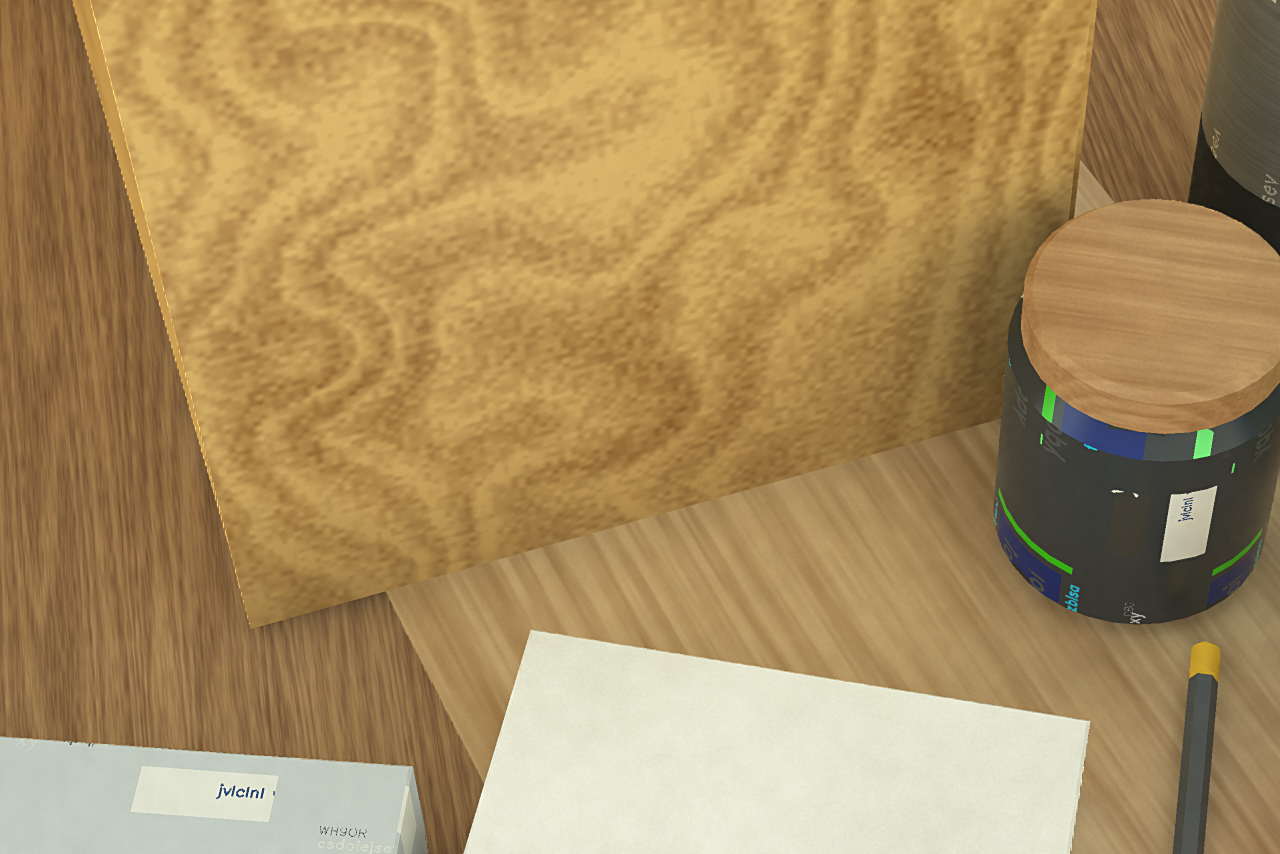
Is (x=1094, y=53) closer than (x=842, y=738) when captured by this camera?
No

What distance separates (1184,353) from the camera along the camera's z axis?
0.696 m

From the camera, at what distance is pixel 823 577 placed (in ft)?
2.542

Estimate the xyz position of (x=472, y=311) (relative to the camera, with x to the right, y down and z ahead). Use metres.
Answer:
(-0.040, -0.028, 0.705)

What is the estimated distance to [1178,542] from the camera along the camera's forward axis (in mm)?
727

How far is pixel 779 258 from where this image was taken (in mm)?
726

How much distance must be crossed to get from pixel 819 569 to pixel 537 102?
0.578 feet

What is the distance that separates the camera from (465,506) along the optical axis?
0.761 meters

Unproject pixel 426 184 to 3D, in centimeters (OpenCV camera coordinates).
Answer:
(-4.9, -5.5, 66.8)

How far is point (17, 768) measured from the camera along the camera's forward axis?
0.703 m

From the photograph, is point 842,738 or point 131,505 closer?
point 842,738

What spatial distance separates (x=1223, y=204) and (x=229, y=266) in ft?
0.977

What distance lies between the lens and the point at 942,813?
2.262 ft

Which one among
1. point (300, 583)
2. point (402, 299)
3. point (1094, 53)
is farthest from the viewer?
point (1094, 53)

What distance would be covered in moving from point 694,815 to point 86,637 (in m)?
0.183

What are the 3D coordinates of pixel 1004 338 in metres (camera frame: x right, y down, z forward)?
(0.097, -0.024, 0.779)

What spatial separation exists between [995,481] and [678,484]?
0.086 meters

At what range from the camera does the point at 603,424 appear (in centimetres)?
75.3

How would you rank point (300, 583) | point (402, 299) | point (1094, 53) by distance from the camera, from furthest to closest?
point (1094, 53), point (300, 583), point (402, 299)

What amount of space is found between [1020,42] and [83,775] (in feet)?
0.929

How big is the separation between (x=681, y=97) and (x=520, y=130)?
0.126ft

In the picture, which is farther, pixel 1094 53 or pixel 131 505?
pixel 1094 53

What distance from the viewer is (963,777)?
0.695 meters
